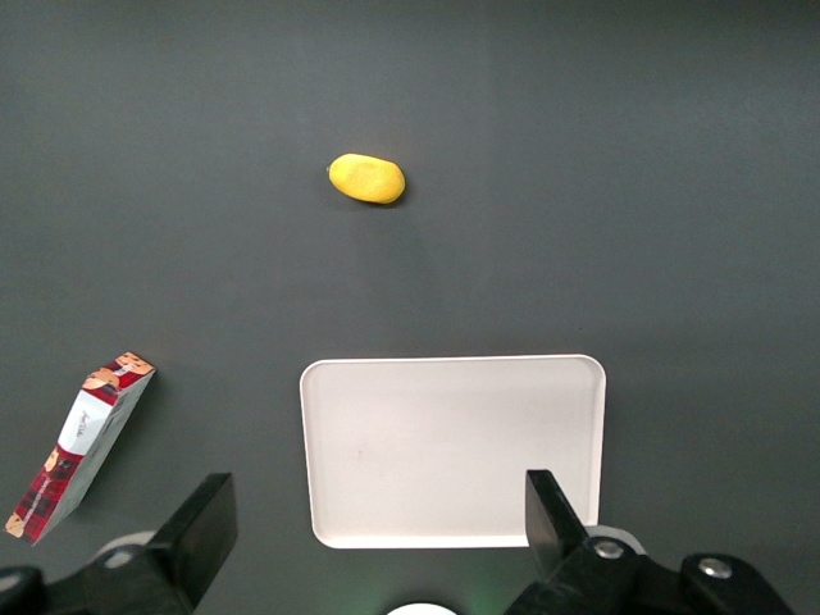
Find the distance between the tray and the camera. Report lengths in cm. 65.7
